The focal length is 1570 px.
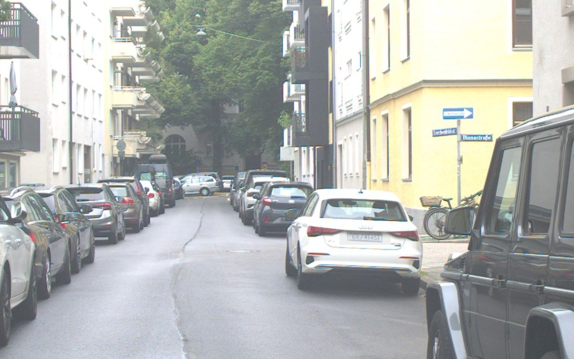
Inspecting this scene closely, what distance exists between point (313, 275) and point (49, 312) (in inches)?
232

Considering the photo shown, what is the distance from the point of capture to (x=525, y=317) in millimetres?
8627

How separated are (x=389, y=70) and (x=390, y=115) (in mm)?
1736

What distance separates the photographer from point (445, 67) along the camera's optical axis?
40425 mm

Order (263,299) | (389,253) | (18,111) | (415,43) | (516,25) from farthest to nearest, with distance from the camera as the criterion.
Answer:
1. (18,111)
2. (415,43)
3. (516,25)
4. (389,253)
5. (263,299)

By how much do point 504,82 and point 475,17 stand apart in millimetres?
1813

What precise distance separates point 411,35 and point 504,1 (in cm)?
569

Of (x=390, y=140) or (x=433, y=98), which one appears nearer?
(x=433, y=98)

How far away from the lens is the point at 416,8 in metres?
44.5

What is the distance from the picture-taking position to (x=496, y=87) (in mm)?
40474

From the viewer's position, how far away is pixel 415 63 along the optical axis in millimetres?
44666

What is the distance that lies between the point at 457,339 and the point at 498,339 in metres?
0.93

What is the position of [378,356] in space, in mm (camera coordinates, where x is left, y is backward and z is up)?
(-839, -14476, -1623)

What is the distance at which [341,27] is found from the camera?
70010mm

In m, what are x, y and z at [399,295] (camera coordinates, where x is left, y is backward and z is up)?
(-1.56, -21.82, -1.59)

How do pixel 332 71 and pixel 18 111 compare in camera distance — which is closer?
pixel 18 111

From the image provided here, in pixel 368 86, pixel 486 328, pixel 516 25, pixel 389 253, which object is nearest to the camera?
pixel 486 328

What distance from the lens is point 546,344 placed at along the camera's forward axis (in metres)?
7.77

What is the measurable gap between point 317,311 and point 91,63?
56.8m

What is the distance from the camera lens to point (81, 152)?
69988 mm

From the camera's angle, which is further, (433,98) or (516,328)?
(433,98)

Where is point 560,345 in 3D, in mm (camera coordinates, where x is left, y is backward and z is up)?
(-1340, -7750, -809)

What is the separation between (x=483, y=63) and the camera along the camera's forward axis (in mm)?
40521
